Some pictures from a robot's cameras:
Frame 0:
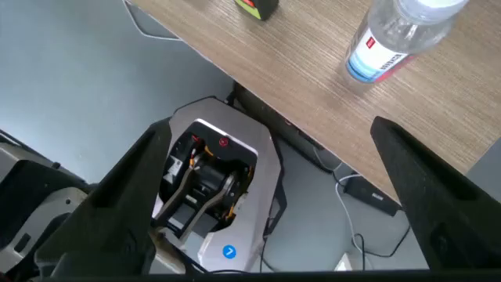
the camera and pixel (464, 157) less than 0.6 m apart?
yep
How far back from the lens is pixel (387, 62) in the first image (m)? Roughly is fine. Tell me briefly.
Depth: 0.21 m.
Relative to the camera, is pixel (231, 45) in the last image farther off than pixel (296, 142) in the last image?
nope
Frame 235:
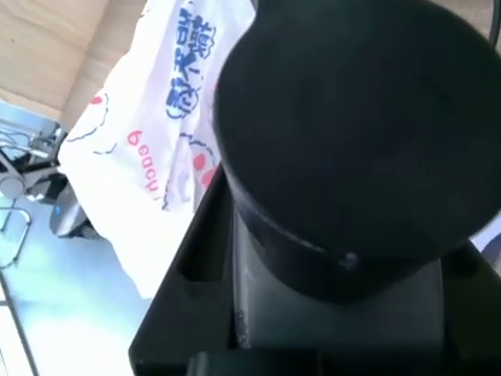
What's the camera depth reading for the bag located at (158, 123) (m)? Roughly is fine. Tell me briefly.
The depth is 0.39 m.
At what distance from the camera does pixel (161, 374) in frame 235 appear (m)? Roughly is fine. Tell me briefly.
I'd estimate 0.07 m.
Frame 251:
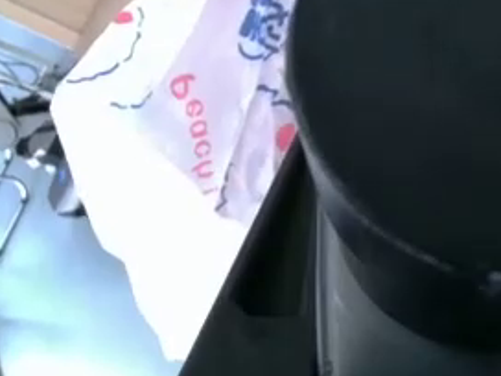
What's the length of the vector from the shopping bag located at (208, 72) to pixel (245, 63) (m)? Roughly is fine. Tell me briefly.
approx 0.02 m
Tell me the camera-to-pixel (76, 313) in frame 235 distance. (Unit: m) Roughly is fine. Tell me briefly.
About 1.97 m.
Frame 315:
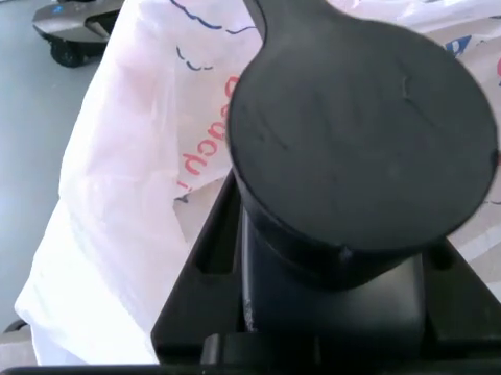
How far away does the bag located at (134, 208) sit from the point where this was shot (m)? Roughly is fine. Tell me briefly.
0.15 m from the camera.
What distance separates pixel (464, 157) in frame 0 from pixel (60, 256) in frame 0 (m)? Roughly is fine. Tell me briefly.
Straight line: 0.40 m.
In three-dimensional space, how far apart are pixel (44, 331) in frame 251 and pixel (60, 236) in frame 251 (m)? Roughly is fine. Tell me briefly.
approx 0.37 m
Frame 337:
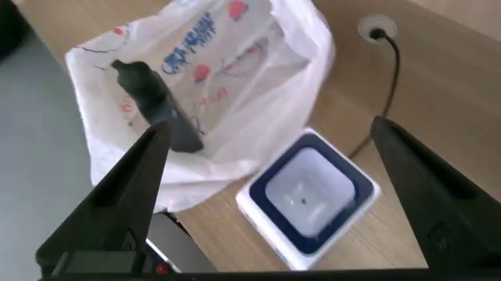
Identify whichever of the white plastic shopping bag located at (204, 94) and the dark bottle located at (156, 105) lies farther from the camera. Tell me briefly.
It would be the white plastic shopping bag.
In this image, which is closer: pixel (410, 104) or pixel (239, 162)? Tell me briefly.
It looks like pixel (239, 162) is nearer.
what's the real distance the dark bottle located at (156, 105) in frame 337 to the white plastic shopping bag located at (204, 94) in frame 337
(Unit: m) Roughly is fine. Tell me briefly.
Around 0.12 m, point to point.
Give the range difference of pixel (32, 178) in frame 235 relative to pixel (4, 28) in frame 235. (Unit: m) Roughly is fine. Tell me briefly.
The gap is 1.12 m.
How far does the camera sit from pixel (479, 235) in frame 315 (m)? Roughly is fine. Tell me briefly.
The depth is 0.18 m.
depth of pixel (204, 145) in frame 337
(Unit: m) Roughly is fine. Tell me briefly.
The camera is 0.32 m from pixel (204, 145) in frame 337.
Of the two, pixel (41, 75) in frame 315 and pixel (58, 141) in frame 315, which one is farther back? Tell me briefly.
Pixel (41, 75) in frame 315 is further away.
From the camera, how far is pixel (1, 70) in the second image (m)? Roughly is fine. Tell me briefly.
Pixel (1, 70) in the second image sits about 0.67 m away.
